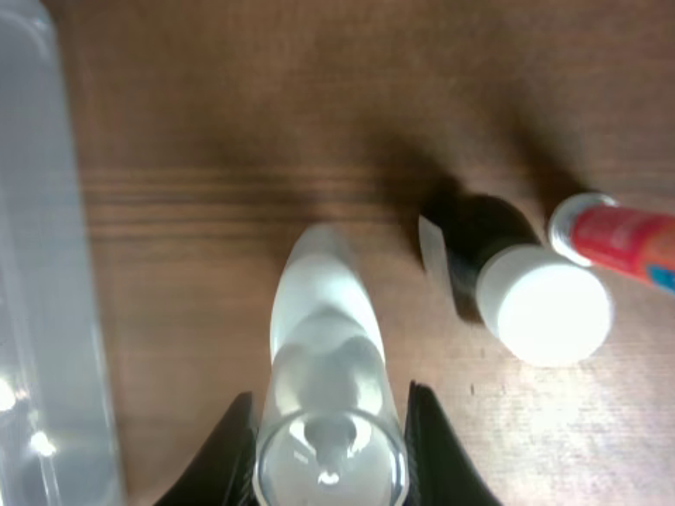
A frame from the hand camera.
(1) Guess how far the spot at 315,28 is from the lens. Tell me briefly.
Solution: The depth is 21.3 cm.
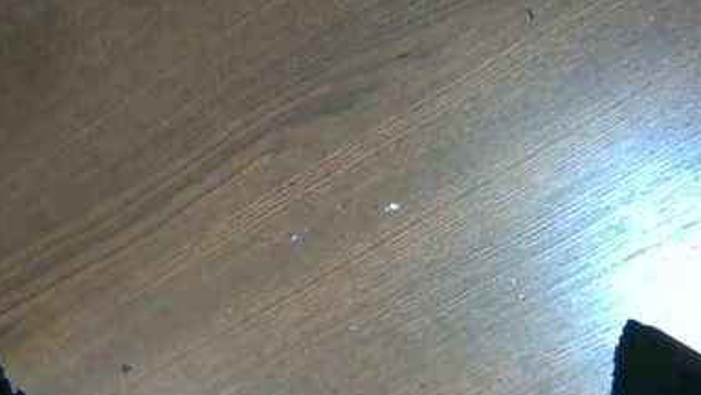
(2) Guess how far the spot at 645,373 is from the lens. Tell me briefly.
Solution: The depth is 8.9 cm.
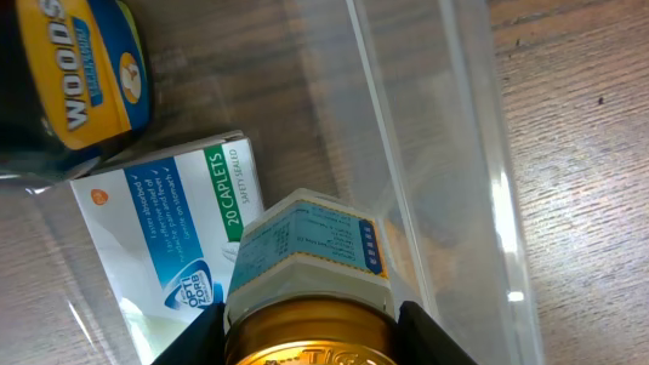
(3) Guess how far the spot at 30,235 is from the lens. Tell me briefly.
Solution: The depth is 14.3 cm.
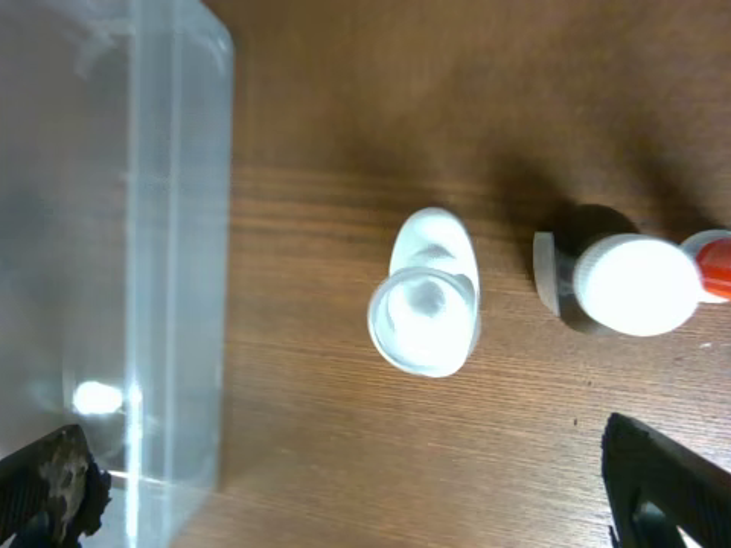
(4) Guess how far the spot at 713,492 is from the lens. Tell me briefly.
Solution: The depth is 7.1 cm.
